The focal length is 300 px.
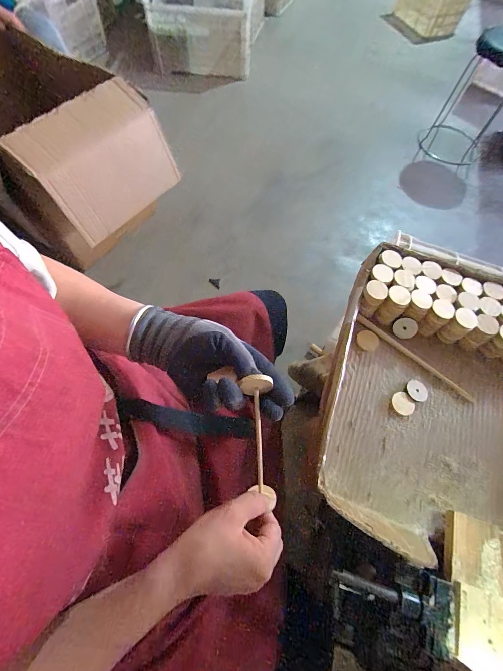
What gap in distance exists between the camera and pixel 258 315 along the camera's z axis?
58.5 centimetres

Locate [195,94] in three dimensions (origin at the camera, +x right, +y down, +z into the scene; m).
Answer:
(-0.385, -1.647, 2.053)

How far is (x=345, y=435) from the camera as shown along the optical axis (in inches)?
17.10

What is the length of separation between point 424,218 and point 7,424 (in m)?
1.817

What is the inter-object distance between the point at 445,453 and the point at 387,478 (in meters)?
0.097

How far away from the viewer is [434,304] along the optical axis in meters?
0.477

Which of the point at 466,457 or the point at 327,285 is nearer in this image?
the point at 466,457

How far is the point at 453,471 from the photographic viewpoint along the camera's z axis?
0.425 metres

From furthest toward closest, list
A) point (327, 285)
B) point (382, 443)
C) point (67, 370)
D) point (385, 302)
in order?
point (327, 285), point (385, 302), point (382, 443), point (67, 370)

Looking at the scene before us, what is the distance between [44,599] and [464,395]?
55.5 cm

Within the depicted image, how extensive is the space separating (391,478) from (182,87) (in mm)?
2627

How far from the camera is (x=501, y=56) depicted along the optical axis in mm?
1402

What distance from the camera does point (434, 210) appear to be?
5.116ft

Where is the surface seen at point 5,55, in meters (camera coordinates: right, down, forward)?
(-0.884, -1.005, 1.080)

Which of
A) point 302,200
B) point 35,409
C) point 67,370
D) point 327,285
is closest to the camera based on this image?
point 35,409

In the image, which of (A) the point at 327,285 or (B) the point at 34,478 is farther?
(A) the point at 327,285

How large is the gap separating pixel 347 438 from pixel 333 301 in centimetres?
82.8

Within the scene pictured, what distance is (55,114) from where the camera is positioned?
86.4 cm

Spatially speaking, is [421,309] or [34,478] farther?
[421,309]

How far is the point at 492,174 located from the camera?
1769 mm

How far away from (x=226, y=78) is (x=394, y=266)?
2.120 metres

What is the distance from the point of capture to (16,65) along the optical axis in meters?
1.098

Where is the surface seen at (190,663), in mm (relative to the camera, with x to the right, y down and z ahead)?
(-76, 408, 375)
